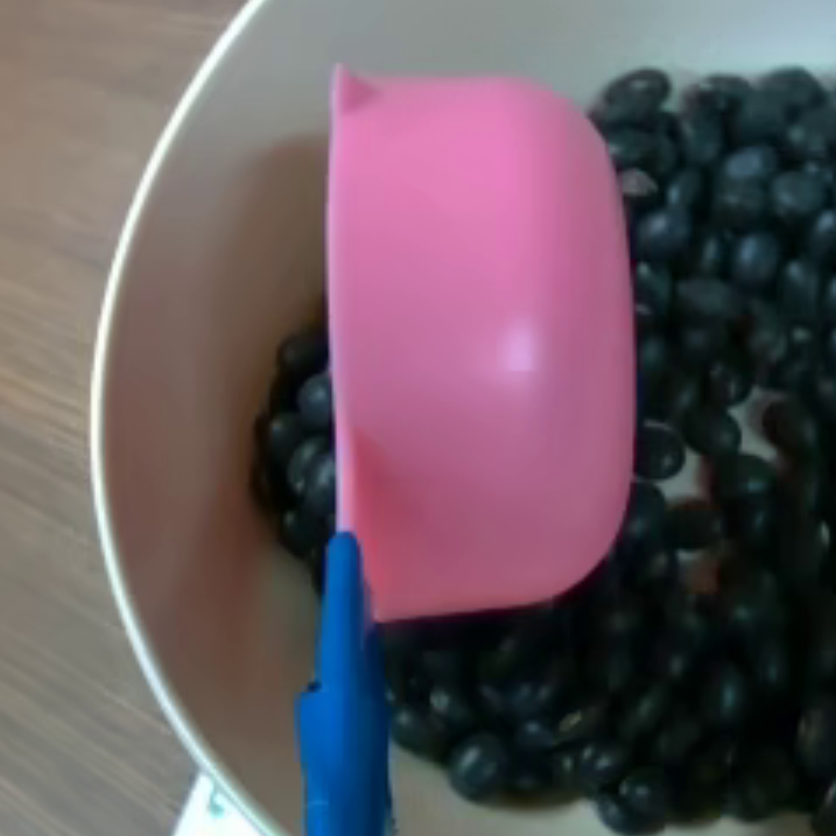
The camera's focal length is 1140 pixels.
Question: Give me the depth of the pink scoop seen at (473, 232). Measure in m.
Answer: 0.124

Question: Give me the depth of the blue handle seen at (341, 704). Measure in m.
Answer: 0.092

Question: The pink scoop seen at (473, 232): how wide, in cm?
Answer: 3.4

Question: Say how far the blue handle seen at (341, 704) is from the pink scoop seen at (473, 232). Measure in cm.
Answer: 5.9

